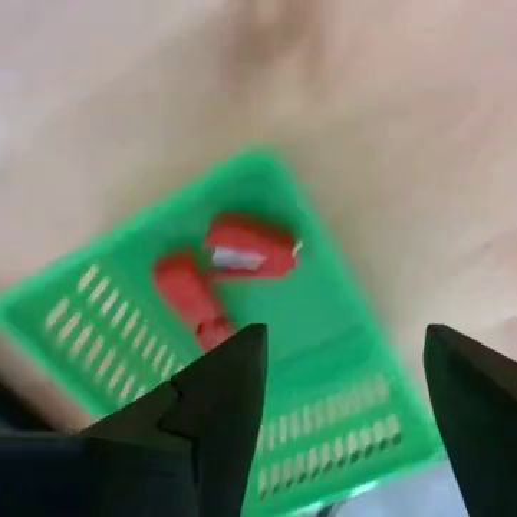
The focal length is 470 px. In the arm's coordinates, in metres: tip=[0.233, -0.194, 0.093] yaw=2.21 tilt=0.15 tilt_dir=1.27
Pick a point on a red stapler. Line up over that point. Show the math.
Red stapler: at (223, 273)
Going straight down, the gripper lands at: (304, 198)
Error right in the image ≈ -0.037 m
Error up in the image ≈ -0.031 m
Image right, in the arm's axes = (cos(yaw), sin(yaw)) = (cos(2.21), sin(2.21)) = (-0.597, 0.803)
Image up, in the arm's axes = (-sin(yaw), cos(yaw)) = (-0.803, -0.597)
Move = error right × image right + error up × image up = -0.037 × (-0.597, 0.803) + (-0.031) × (-0.803, -0.597) = (0.047, -0.011) m
Goal = tip + move = (0.233, -0.194) + (0.047, -0.011) = (0.280, -0.205) m
Distance to move = √(0.047² + (-0.011)²) = 0.048 m
Lined up to begin with (within 0.02 m)? 0.048 ≥ 0.02, so no
